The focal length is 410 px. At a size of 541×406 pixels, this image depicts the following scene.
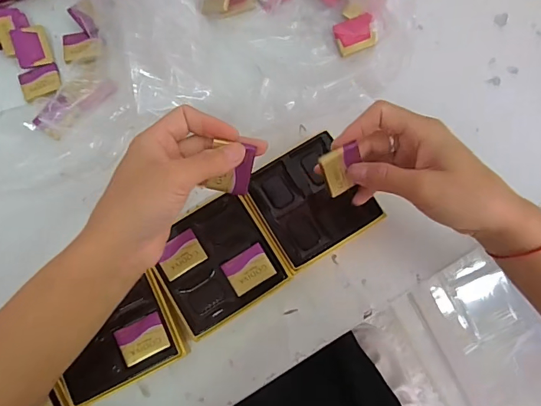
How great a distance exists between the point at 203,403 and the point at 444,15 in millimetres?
448

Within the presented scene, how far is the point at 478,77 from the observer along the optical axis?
0.418 metres

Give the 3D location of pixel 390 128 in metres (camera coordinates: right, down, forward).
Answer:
(0.087, -0.054, 0.298)

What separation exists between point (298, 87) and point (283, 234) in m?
0.154

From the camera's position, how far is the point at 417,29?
16.83 inches

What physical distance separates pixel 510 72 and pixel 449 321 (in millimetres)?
518

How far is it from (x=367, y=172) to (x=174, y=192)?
0.142 m

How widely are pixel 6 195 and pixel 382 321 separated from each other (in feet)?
2.178

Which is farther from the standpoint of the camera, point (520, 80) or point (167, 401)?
point (520, 80)

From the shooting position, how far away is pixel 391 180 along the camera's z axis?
29.0 cm

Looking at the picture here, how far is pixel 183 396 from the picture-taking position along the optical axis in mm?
359

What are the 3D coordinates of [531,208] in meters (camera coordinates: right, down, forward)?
(0.180, 0.003, 0.283)

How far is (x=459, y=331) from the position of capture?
0.773 metres

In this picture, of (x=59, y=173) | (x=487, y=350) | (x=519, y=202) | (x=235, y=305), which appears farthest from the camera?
(x=487, y=350)

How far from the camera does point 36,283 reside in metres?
0.251

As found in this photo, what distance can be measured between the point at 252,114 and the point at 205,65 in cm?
6.4

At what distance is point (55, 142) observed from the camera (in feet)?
1.306

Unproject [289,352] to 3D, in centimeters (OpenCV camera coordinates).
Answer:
(1.7, 13.1, 36.3)

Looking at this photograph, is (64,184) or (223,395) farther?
(64,184)

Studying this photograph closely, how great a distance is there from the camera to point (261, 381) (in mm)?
359

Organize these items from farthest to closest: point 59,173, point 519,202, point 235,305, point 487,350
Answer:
point 487,350, point 59,173, point 235,305, point 519,202

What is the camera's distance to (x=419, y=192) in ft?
0.917

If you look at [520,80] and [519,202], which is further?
[520,80]
